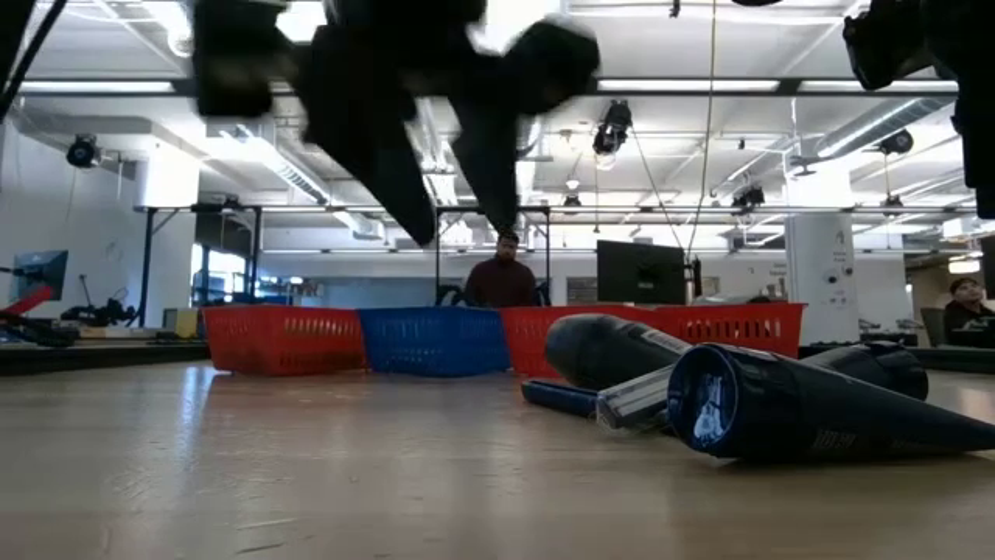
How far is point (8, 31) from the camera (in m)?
0.37
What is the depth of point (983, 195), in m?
0.31
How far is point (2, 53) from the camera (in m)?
0.37
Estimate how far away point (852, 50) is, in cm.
32.6
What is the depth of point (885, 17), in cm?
29.7
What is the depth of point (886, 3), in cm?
29.8
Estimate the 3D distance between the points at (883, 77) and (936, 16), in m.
0.10
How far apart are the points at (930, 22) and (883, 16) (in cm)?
5.4
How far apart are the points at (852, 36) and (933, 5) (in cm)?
8.4
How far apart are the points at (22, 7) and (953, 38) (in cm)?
59.2
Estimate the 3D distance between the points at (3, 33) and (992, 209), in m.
0.68
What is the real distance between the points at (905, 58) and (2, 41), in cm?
62.4
